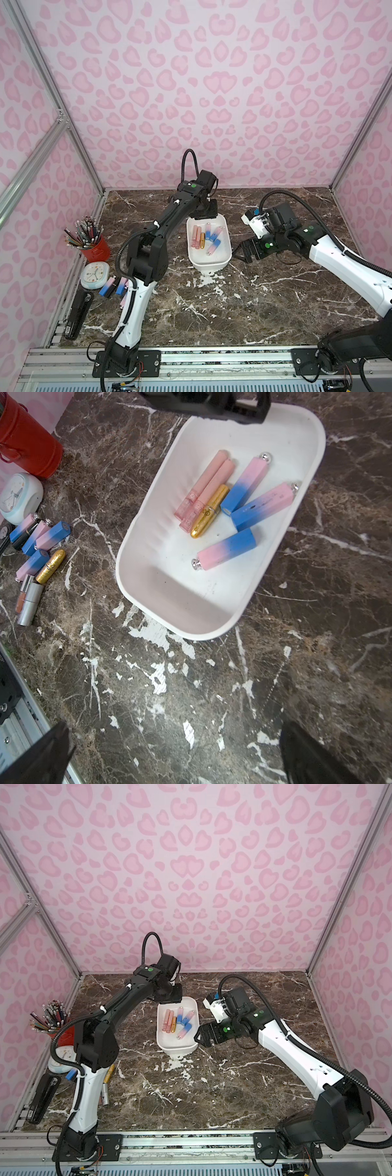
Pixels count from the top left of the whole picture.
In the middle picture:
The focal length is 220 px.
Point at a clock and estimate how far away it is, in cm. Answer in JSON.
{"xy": [20, 496], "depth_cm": 44.6}
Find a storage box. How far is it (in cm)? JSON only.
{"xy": [168, 588], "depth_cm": 30.9}
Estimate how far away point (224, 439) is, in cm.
29.5
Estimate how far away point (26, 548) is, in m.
0.433
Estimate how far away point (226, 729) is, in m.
0.248
